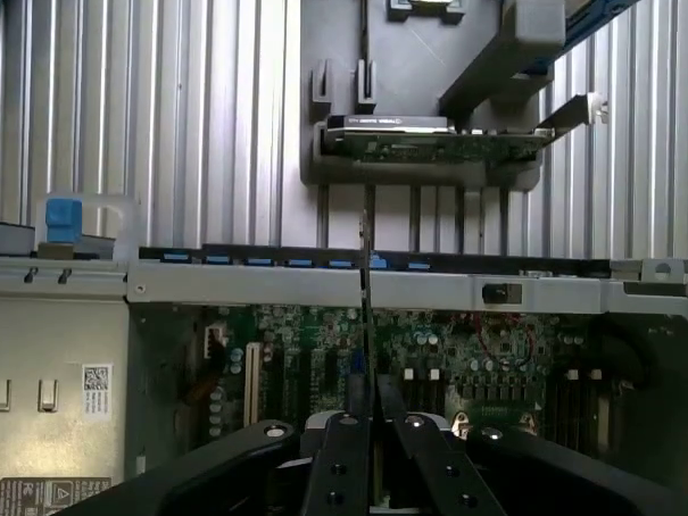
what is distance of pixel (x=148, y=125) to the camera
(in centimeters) ~36.4 centimeters
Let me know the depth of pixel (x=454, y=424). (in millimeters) ~366 millimeters
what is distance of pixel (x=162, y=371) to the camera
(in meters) ~0.256 meters
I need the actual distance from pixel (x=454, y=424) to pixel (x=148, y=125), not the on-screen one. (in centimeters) ~35.1 centimeters
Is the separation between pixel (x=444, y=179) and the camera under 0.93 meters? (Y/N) Y
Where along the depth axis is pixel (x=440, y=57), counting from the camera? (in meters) ~0.384 meters
